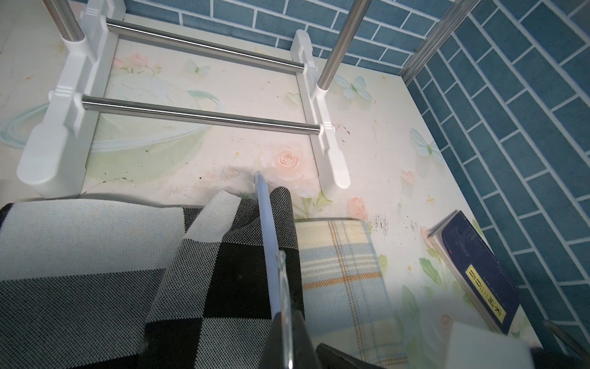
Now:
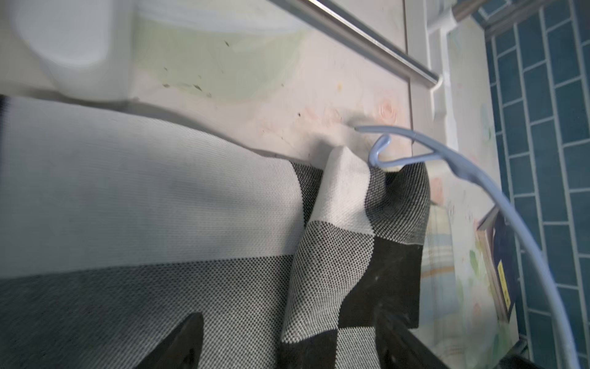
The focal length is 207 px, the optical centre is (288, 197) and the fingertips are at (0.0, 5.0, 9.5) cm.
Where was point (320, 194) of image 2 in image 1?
[193, 223]
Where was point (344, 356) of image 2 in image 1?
[209, 340]
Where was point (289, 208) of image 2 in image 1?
[172, 236]
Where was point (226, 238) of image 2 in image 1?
[120, 259]
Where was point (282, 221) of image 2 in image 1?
[166, 245]
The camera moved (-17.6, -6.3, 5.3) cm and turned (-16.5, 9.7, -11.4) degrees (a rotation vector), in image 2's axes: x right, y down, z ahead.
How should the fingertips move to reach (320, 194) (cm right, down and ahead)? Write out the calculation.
In image 1: (193, 223)
Lens distortion: small
With the camera's turn undone = (193, 223) rotated by (16.5, -9.7, 11.4) degrees = (147, 137)
Shift in x = 147 - 320 = -173 px
Pixels from centre = 147 - 288 = -141 px
Depth = (focal length · move right - pixels from centre · move ahead) / shift = (207 · (-17.6) - (-141) · 5.3) / (-173) = (-3643.2 - (-747.3)) / (-173) = -2895.9 / (-173) = 16.7 cm
Right of the camera = (x - centre x) · depth / focal length = (320 - 288) · 16.7 / 207 = 2.6 cm
Down from the camera = (y - centre y) · depth / focal length = (194 - 197) · 16.7 / 207 = -0.2 cm
From the fingertips = (right, down, depth) - fingertips = (2.6, -0.2, 16.7) - (0.0, 5.0, 9.5) = (2.6, -5.2, 7.2) cm
Between the fingers? no
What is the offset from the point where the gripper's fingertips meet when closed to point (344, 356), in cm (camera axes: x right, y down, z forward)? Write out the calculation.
In image 1: (209, 340)
Lens distortion: small
With the camera's turn undone = (209, 340) rotated by (16.5, -9.7, 11.4) degrees = (159, 253)
Shift in x = 159 - 344 = -185 px
Pixels from centre = 159 - 288 = -129 px
Depth = (focal length · move right - pixels from centre · move ahead) / shift = (207 · (-17.6) - (-129) · 5.3) / (-185) = (-3643.2 - (-683.7)) / (-185) = -2959.5 / (-185) = 16.0 cm
Right of the camera ≈ 4.4 cm
Down from the camera ≈ 11.5 cm
From the fingertips = (right, down, depth) - fingertips = (4.4, 11.5, 16.0) - (0.0, 5.0, 9.5) = (4.4, 6.5, 6.5) cm
Between the fingers? no
